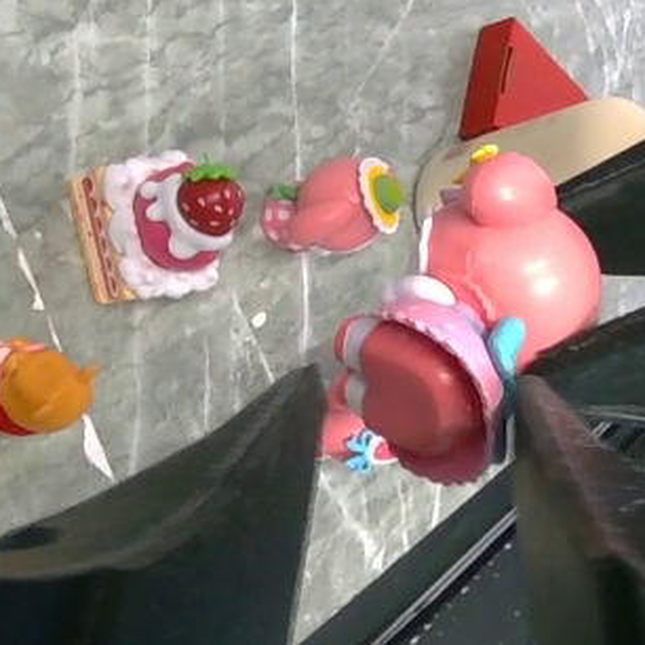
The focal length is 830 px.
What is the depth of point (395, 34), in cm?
44.7
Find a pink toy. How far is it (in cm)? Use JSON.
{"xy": [348, 201], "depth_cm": 33.2}
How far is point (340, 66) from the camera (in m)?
0.41
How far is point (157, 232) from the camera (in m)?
0.28
